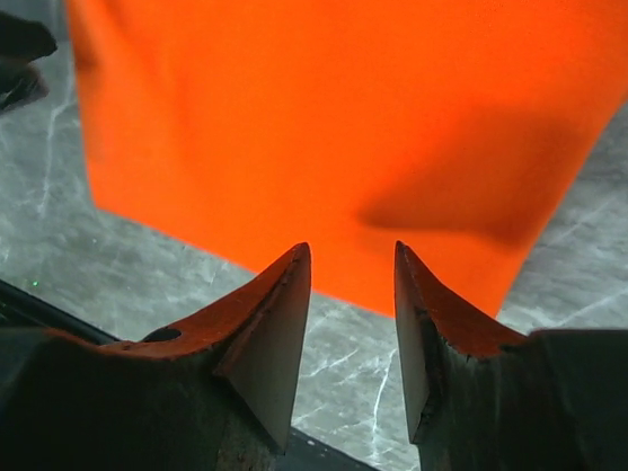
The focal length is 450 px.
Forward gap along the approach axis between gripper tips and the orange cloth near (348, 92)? 5.1 cm ahead.
